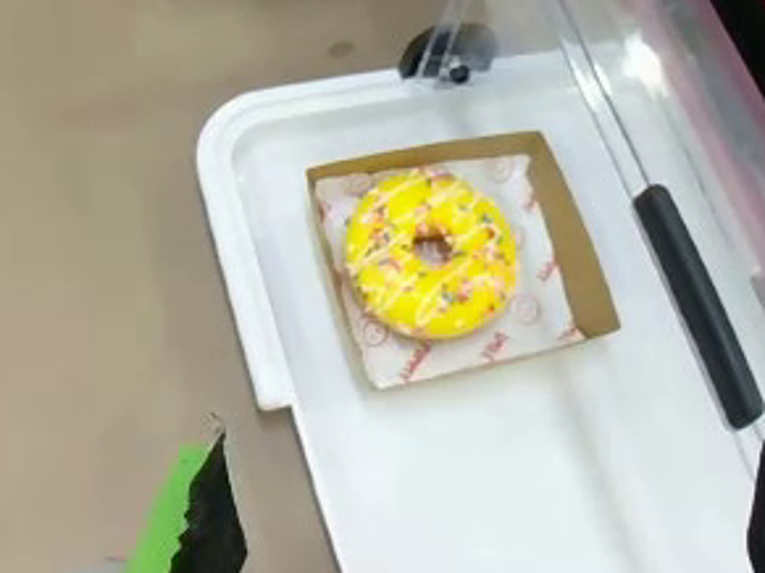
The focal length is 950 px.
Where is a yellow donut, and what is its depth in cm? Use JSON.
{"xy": [429, 300], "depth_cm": 48.4}
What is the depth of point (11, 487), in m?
0.420
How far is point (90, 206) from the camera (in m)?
0.500
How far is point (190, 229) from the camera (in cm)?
50.8
